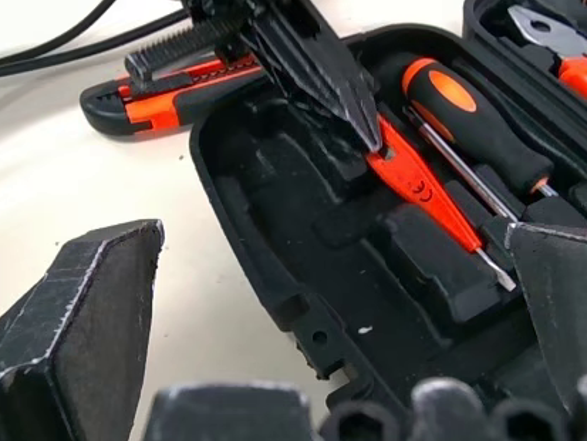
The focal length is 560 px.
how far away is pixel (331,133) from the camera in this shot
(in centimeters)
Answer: 24.2 centimeters
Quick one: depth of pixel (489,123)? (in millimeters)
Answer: 237 millimeters
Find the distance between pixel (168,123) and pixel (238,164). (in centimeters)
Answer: 5.6 centimeters
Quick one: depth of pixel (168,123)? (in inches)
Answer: 10.9 inches
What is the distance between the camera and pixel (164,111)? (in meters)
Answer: 0.273 meters
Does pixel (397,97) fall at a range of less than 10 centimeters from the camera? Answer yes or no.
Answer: no
